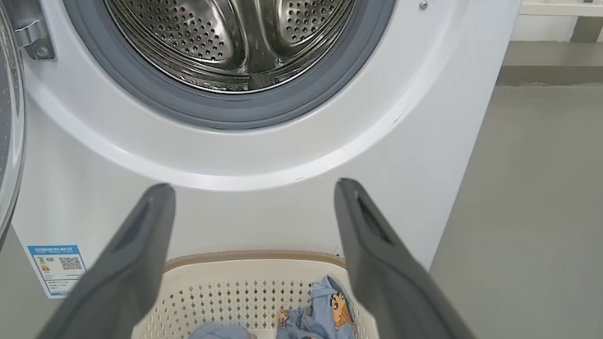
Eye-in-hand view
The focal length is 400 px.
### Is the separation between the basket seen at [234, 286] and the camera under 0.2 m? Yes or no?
no

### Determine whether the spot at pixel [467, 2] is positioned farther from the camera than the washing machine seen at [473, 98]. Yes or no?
no

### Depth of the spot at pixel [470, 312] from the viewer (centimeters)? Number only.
62.8

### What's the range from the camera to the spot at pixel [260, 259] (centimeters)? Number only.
52.2

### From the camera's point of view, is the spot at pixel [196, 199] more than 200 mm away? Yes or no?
yes

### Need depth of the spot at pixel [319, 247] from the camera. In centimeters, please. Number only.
57.3

